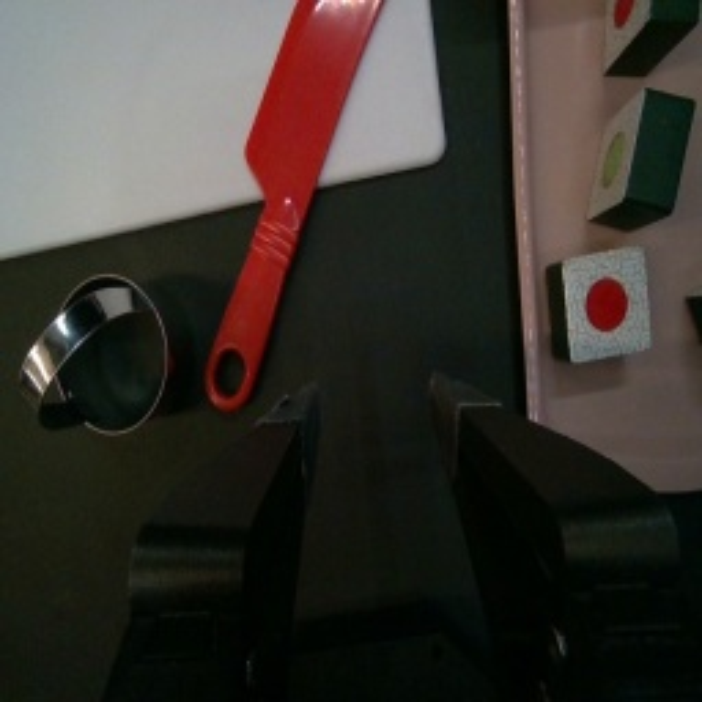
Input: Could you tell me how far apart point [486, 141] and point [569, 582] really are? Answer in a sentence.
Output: The real-world distance between point [486, 141] and point [569, 582] is approximately 18.4cm.
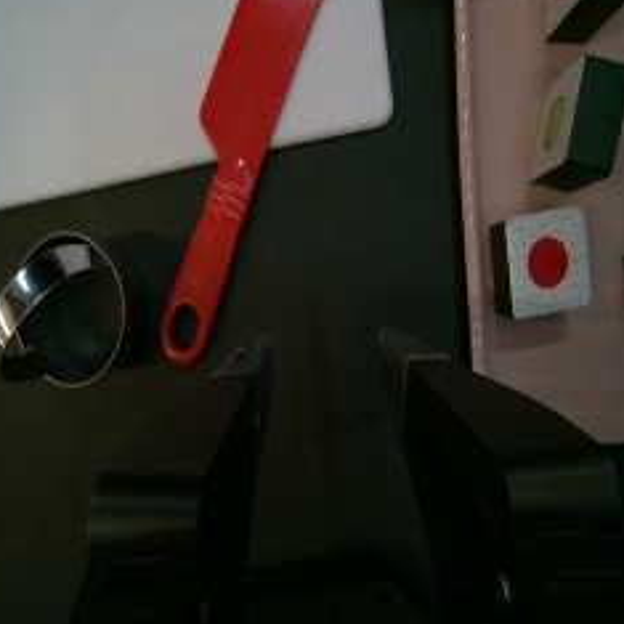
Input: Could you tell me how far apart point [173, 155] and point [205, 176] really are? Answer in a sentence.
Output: The real-world distance between point [173, 155] and point [205, 176] is approximately 1.8cm.
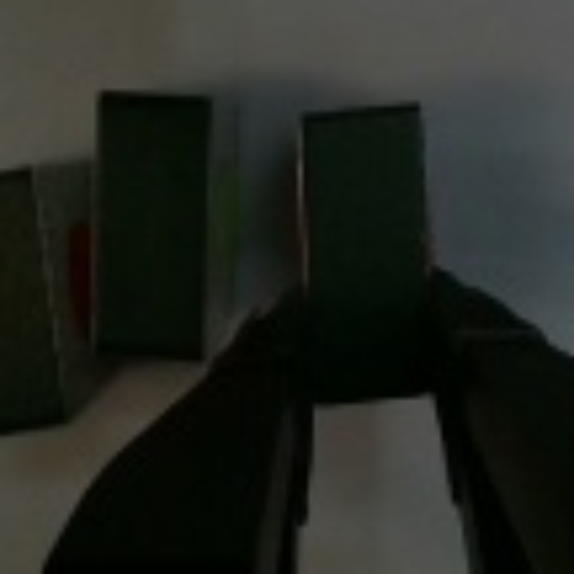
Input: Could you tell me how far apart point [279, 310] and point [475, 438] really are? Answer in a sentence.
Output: The real-world distance between point [279, 310] and point [475, 438] is approximately 3.7cm.
